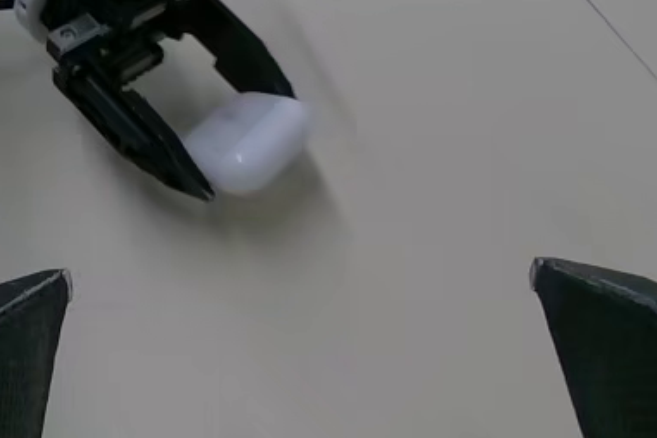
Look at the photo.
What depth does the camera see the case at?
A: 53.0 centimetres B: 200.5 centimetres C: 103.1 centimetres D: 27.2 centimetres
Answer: D
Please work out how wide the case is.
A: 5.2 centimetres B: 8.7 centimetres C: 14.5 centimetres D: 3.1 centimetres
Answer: A
